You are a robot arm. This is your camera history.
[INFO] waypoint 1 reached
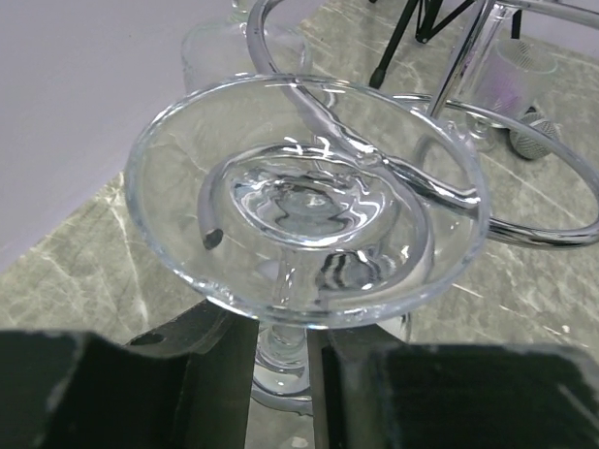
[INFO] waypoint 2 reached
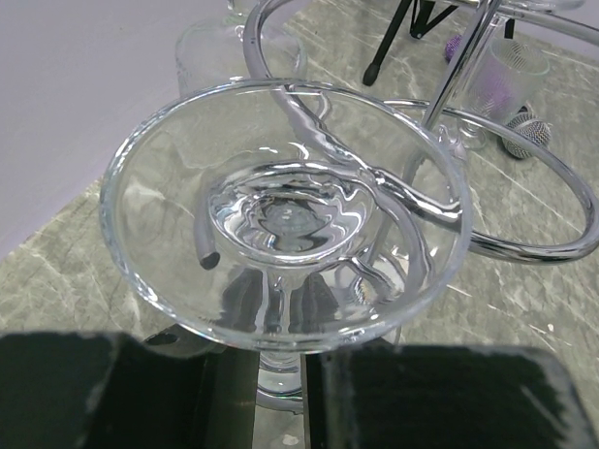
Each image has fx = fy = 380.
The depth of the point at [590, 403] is 31.1cm.
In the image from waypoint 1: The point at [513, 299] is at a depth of 35.0cm.
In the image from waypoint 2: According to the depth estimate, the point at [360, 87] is 52.2cm from the camera.
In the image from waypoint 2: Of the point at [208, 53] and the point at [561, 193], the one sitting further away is the point at [561, 193].
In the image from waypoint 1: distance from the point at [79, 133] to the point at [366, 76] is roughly 38.5cm
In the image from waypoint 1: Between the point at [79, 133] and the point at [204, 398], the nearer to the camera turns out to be the point at [204, 398].
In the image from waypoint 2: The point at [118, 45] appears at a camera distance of 34.1cm.
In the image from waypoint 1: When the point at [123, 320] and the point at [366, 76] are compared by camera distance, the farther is the point at [366, 76].
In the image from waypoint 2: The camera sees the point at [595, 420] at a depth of 30.4cm.
